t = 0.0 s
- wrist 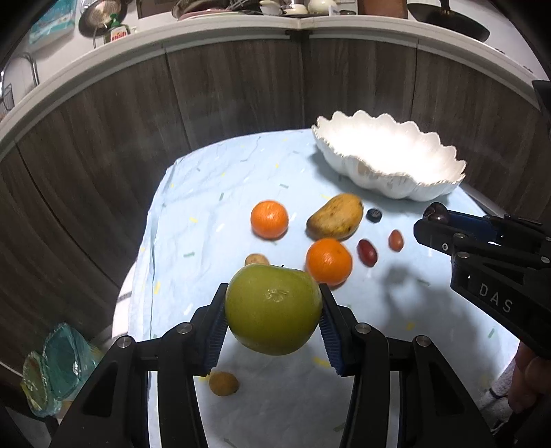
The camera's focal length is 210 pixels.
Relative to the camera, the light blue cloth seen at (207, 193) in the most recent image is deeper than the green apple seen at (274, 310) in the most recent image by twenty-four centimetres.
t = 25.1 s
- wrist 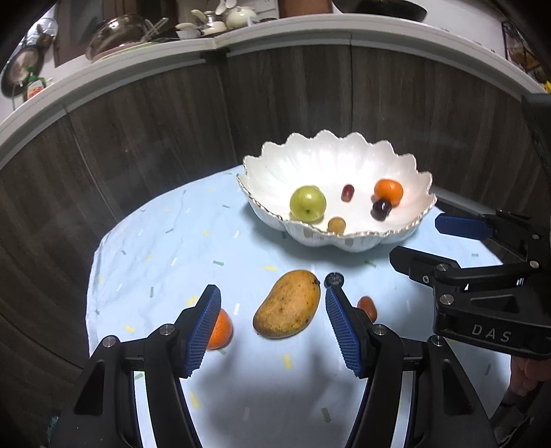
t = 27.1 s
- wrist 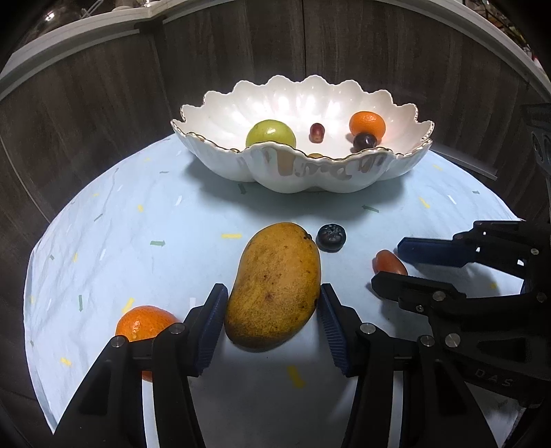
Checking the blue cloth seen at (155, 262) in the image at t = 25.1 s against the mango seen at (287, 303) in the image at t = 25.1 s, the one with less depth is the mango.
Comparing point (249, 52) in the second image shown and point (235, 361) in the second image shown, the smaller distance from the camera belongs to point (235, 361) in the second image shown.
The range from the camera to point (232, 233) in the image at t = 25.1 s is twenty-nine centimetres.
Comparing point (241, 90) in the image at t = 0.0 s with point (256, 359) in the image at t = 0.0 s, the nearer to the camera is point (256, 359) in the image at t = 0.0 s.
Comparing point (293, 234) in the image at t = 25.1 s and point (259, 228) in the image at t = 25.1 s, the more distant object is point (259, 228) in the image at t = 25.1 s.
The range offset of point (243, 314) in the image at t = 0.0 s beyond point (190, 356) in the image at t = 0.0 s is two centimetres.
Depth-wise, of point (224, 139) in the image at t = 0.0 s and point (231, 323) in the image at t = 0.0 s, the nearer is point (231, 323) in the image at t = 0.0 s.
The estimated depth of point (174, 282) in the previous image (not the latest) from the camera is twenty-four centimetres.
